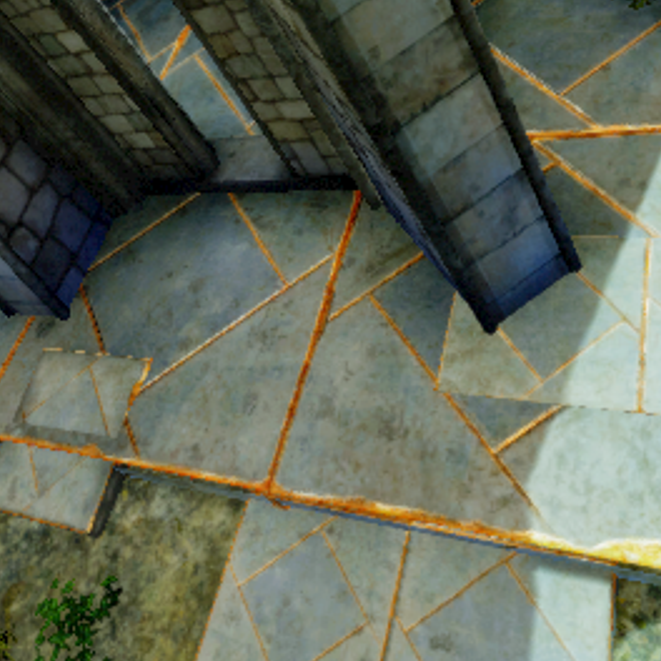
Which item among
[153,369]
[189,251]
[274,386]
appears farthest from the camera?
[189,251]

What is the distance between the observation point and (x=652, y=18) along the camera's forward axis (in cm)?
571

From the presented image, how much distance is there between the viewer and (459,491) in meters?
4.69

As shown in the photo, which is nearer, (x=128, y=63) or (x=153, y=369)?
(x=128, y=63)

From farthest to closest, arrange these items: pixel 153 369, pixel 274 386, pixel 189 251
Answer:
1. pixel 189 251
2. pixel 153 369
3. pixel 274 386

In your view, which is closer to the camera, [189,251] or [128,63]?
[128,63]

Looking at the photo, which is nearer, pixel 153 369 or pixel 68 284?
pixel 153 369

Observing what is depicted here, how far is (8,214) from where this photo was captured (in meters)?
6.06

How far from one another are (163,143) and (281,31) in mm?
2173

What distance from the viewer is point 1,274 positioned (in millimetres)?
6397

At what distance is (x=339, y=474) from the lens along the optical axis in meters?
5.03

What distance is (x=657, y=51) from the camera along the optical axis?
555 centimetres

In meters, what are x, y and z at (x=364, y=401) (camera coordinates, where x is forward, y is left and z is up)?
(5.18, -0.20, -0.38)

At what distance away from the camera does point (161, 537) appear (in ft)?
18.3

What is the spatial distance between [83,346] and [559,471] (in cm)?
373

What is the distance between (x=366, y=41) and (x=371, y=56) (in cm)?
8

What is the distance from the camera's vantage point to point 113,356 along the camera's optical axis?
244 inches

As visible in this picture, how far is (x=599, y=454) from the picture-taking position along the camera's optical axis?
4471 millimetres

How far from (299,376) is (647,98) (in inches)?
120

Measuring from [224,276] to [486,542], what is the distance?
2.75 m

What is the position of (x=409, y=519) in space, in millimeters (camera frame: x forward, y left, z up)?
(4736, -425, -967)

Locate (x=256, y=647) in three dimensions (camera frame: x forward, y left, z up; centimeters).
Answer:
(491, 42, -167)

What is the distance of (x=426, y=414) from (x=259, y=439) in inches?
43.9
